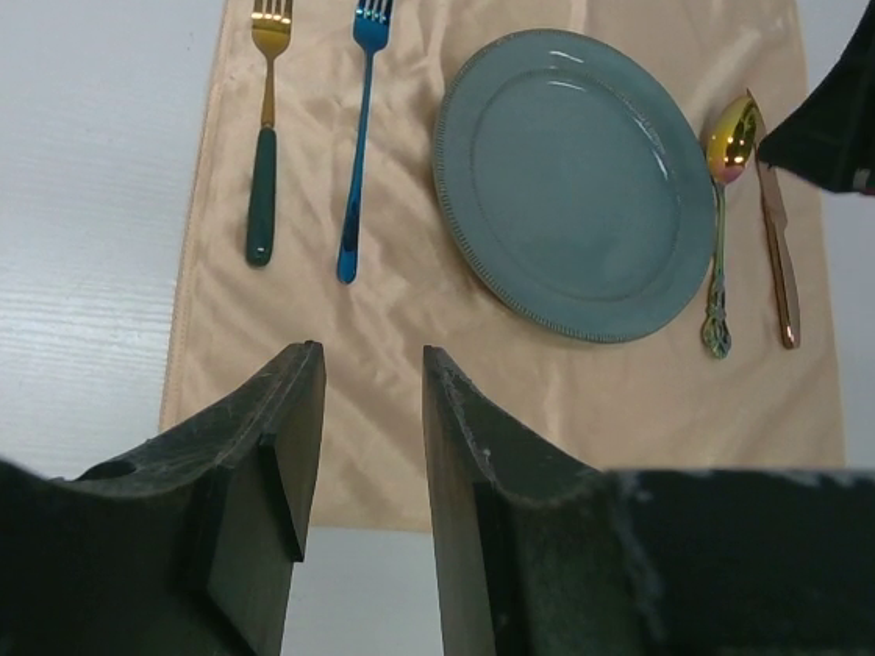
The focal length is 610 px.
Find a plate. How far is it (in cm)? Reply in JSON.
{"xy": [569, 171], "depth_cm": 41.6}
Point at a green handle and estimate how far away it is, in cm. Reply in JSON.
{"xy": [264, 171], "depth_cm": 34.2}
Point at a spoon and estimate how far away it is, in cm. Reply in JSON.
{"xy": [730, 147], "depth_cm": 45.9}
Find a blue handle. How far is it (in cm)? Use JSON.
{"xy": [350, 225], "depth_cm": 35.7}
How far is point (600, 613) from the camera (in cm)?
3.1
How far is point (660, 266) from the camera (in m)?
0.419
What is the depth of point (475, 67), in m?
0.401
